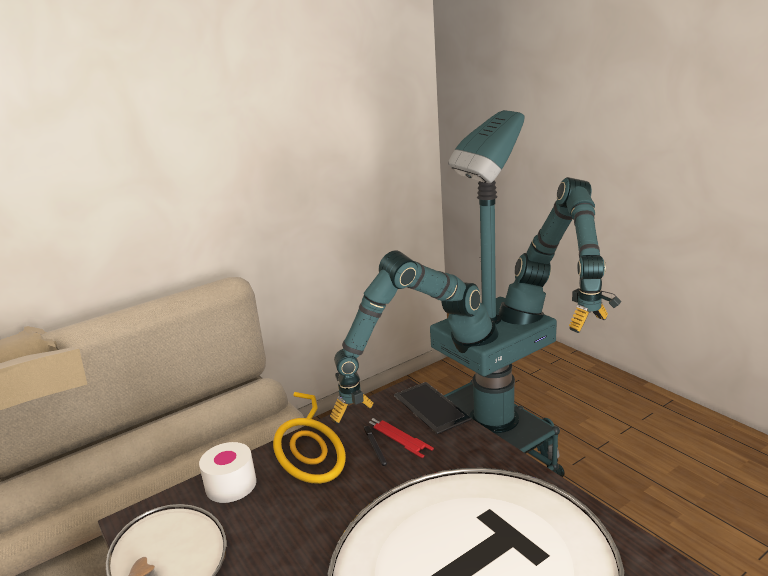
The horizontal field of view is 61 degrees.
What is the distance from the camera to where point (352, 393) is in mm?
2037

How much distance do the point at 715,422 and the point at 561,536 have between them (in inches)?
79.97

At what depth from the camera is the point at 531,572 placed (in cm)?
154.4

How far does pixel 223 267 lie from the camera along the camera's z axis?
3017mm

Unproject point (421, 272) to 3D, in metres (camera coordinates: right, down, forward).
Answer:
(0.116, -0.048, 2.002)

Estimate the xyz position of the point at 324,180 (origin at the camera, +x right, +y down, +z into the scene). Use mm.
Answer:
(-294, -532, 3198)

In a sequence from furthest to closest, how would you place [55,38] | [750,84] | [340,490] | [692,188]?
1. [692,188]
2. [750,84]
3. [55,38]
4. [340,490]

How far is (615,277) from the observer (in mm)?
3615

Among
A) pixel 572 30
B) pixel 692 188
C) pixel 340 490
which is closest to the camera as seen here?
pixel 340 490

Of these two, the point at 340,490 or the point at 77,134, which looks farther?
the point at 77,134

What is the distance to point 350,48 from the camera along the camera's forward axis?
3.073m

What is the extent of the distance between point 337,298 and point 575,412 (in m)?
1.402

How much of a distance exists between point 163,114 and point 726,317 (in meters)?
2.752

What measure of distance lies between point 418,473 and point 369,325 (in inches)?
18.23

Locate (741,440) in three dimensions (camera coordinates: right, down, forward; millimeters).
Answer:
(1725, 736, 3121)

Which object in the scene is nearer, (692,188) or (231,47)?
(231,47)

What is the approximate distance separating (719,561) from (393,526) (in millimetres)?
1539

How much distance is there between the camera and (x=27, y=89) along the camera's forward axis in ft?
7.750

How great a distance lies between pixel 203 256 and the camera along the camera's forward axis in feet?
9.657

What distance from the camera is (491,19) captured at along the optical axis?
3801 mm

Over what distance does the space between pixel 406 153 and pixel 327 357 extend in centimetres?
117.9

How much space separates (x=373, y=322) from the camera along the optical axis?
1.976 meters
